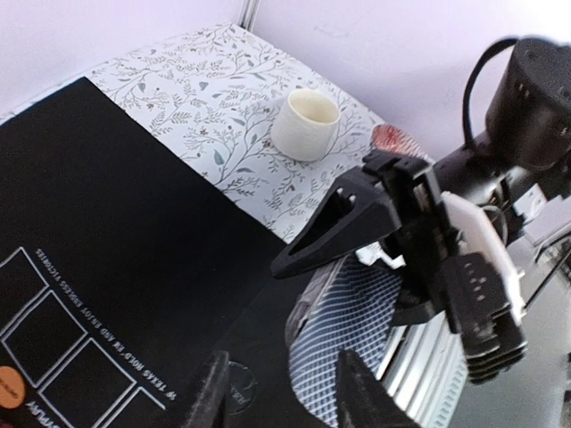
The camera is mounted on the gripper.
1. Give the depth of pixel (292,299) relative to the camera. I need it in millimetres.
About 369 millimetres.
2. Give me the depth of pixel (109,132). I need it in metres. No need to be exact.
About 0.42 metres.
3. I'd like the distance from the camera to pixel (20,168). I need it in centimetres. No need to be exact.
About 33 centimetres.
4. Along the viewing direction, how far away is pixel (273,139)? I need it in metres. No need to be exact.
About 0.50 metres.
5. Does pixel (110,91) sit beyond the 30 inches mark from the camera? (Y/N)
N.
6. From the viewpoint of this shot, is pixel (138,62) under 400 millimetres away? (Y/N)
N.
